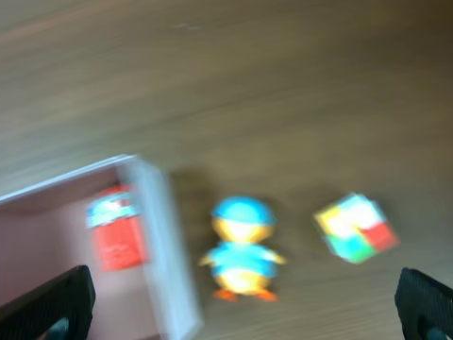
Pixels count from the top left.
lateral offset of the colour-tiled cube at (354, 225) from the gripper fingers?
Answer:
4.2 inches right, approximately.
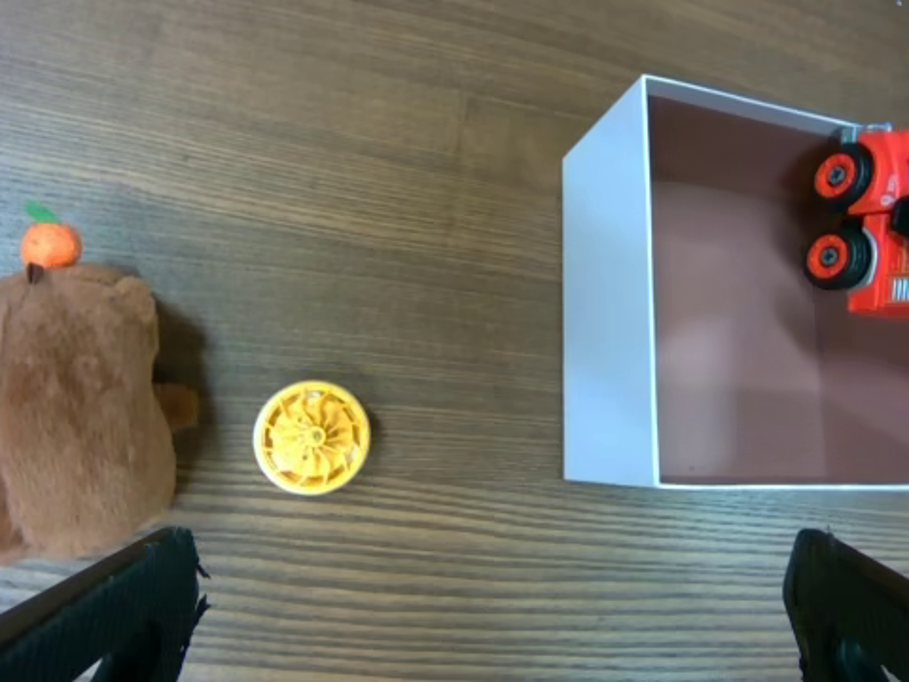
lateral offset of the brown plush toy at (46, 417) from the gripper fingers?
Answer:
5.7 inches left, approximately.
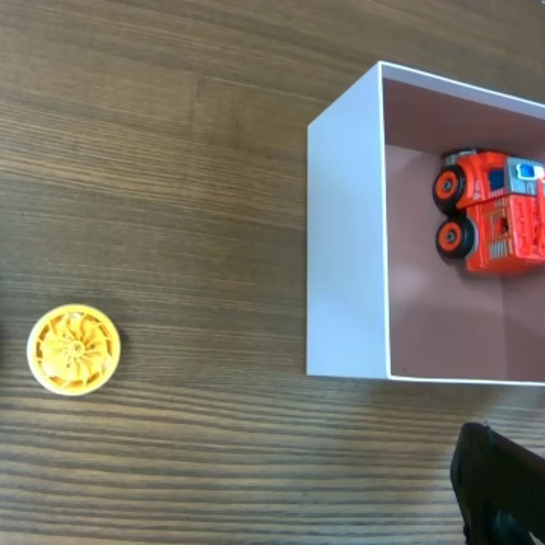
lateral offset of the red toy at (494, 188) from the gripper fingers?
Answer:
7.9 inches right, approximately.
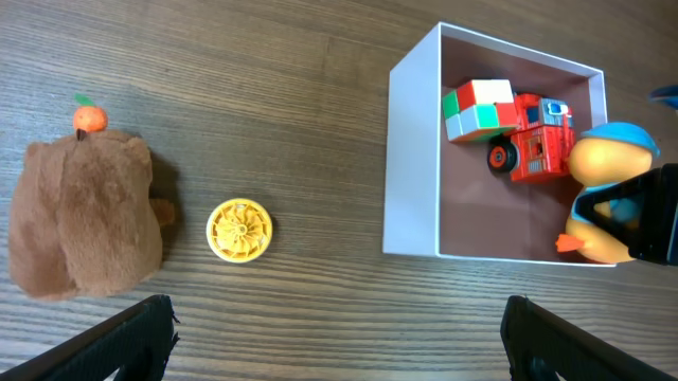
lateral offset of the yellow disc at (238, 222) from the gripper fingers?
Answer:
3.1 inches left, approximately.
